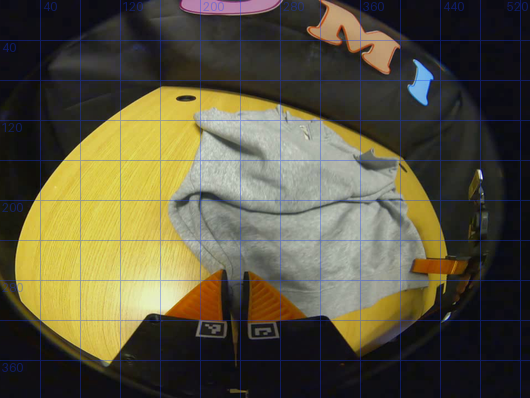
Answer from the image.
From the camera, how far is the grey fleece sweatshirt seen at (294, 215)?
21.3 centimeters

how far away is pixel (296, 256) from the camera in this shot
17.5 centimeters

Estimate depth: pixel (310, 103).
46.4 centimeters

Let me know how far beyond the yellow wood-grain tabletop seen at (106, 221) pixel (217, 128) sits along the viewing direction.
9.9 centimeters

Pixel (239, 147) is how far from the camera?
23.1 centimeters

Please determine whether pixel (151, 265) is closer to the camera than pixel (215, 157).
Yes

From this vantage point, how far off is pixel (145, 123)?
25.4 centimeters

